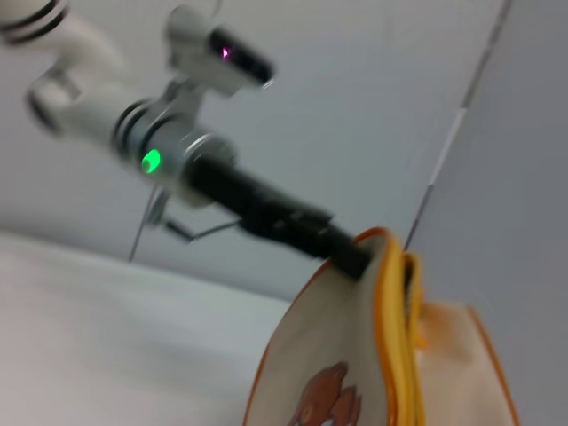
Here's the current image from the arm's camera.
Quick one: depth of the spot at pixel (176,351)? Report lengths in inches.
approx. 25.0 inches
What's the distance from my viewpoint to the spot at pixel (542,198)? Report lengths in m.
approx. 0.714 meters
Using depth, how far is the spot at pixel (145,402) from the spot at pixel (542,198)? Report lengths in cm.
approx. 54.8 centimeters
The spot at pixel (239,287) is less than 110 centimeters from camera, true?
yes
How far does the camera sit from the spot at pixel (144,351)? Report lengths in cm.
approx. 61.1 centimeters
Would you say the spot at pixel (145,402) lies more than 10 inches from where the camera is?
yes
